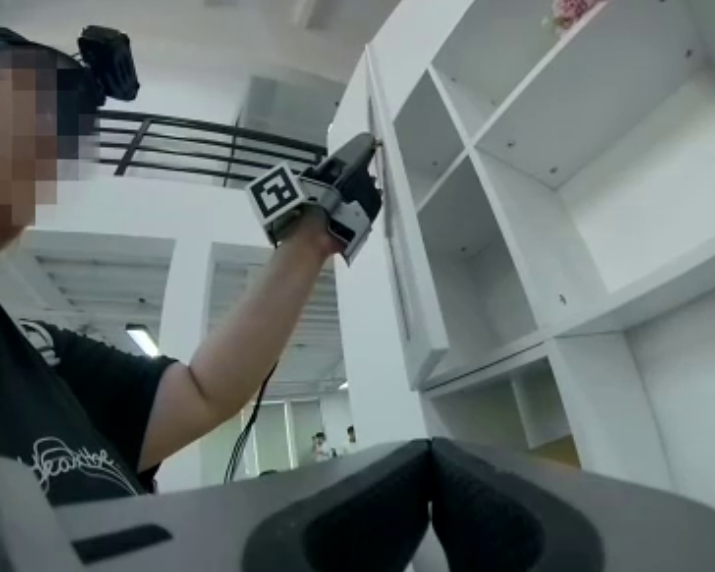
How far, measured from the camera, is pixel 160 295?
2622 millimetres

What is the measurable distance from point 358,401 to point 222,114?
9.843ft

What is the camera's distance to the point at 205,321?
1597 millimetres

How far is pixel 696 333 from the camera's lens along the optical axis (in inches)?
9.50

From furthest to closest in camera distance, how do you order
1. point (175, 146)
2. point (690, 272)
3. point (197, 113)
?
point (197, 113)
point (175, 146)
point (690, 272)

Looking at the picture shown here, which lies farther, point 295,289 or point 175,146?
point 175,146

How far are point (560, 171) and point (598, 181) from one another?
73 mm

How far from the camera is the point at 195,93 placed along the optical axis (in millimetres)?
2770

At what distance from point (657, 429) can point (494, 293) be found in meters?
0.435

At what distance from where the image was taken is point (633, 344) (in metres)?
0.331

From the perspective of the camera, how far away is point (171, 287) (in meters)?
1.537

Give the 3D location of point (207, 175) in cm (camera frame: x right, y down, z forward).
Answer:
(-117.2, -82.9, 219.5)

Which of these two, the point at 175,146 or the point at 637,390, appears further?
the point at 175,146

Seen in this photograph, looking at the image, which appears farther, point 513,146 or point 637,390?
point 513,146

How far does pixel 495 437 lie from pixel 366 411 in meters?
0.952

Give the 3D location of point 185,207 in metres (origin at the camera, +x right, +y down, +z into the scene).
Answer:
(-1.081, -0.481, 1.784)

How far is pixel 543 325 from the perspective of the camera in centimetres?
27.9

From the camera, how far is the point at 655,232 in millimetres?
308

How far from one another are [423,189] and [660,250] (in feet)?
1.943

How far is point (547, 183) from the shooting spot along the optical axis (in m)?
0.471

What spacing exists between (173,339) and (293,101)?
10.970ft

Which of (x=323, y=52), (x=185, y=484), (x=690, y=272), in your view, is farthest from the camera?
(x=323, y=52)

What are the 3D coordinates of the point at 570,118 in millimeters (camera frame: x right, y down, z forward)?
(317, -271, 349)
